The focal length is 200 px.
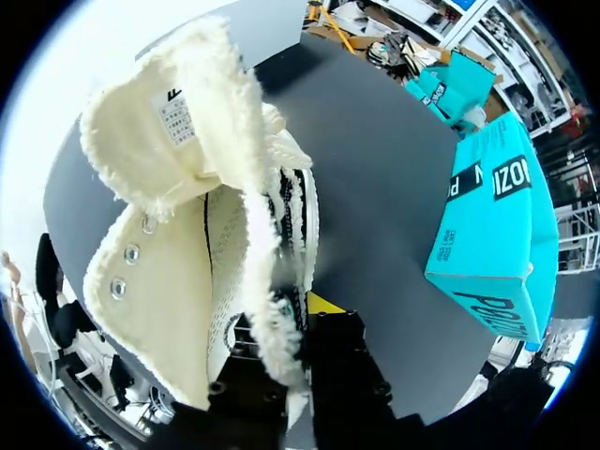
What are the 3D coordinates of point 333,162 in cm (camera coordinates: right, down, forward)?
(3.9, -7.5, 23.5)

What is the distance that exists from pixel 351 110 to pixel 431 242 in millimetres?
227

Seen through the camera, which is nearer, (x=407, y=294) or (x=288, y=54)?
(x=407, y=294)

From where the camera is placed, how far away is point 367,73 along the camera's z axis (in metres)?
0.28

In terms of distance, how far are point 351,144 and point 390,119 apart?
0.10m

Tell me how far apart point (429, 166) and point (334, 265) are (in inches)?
8.76

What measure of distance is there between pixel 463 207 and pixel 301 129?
0.25m

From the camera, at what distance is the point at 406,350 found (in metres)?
0.21

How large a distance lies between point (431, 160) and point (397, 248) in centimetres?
16.6

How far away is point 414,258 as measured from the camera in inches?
9.10

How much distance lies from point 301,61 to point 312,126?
0.516ft

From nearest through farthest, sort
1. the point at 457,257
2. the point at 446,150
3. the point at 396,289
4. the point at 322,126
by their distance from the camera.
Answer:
the point at 457,257 < the point at 396,289 < the point at 322,126 < the point at 446,150

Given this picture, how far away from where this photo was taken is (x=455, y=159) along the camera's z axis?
0.27 m

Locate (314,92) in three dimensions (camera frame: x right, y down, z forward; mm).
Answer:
(20, -198, 251)

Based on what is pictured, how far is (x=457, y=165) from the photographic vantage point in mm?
254

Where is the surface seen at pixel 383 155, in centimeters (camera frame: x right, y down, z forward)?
(11.5, -9.5, 24.8)

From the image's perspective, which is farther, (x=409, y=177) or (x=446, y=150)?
(x=446, y=150)

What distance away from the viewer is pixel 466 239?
0.18 meters

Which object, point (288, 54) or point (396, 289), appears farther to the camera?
point (288, 54)

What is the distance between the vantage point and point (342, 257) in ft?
0.72

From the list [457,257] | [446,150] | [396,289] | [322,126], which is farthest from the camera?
[446,150]

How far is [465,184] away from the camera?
0.716ft

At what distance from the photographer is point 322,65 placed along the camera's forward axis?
0.27 m
